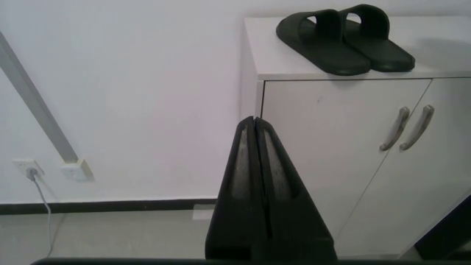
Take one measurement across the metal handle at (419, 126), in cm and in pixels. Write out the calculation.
Real size ~ 8.6 cm
Endpoints: (405, 150), (432, 106)
Apparent size = sqrt((432 - 405)**2 + (150 - 106)**2) = 52 px
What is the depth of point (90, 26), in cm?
49.8
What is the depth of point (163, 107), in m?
0.634
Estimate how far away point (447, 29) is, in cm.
44.8
